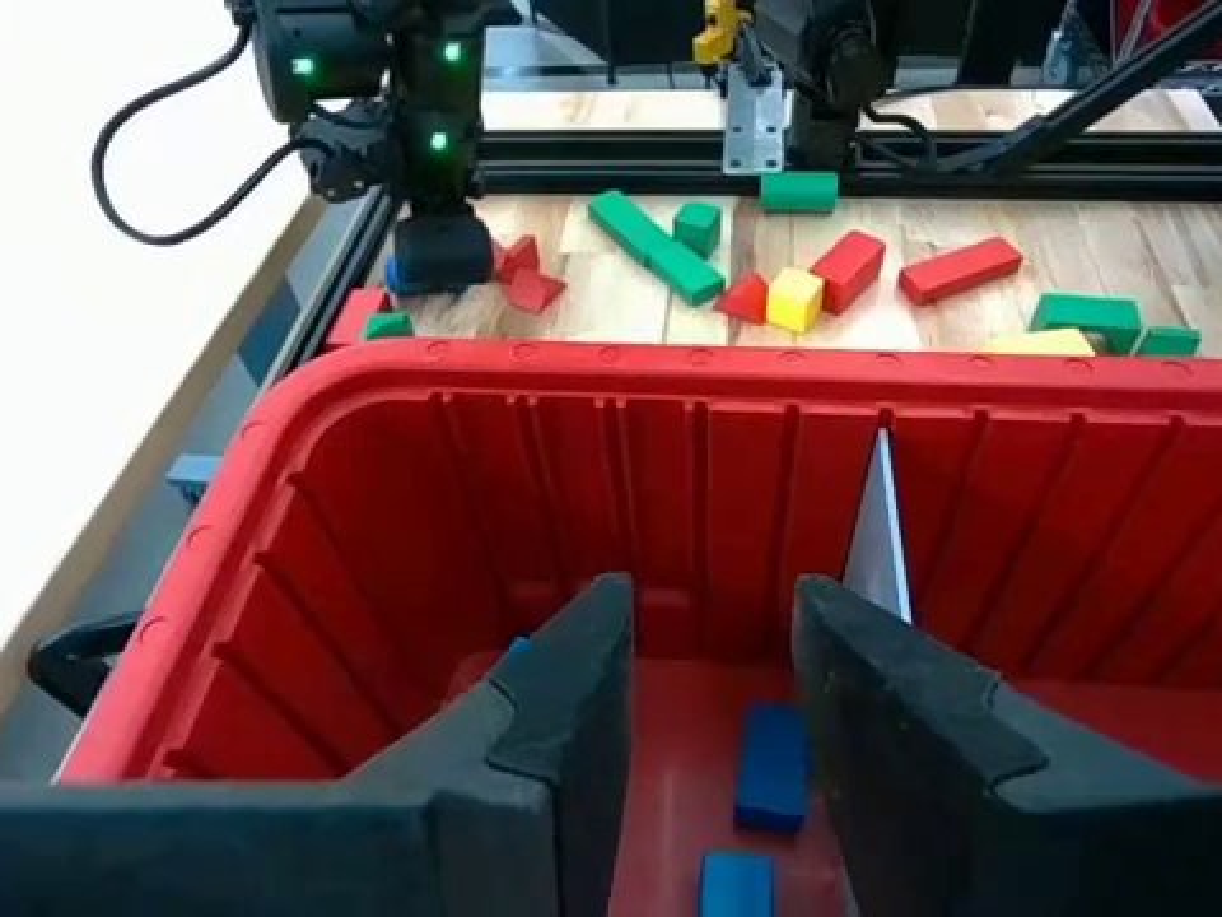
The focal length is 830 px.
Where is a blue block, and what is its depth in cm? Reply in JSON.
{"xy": [775, 762], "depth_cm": 36.7}
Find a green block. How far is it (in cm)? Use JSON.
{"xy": [1093, 314], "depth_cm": 54.7}
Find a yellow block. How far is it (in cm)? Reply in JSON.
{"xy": [798, 284], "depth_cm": 58.0}
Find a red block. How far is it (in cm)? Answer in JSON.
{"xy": [983, 263], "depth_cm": 60.5}
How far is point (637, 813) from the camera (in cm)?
38.0
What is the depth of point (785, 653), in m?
0.408
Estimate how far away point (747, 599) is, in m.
0.376
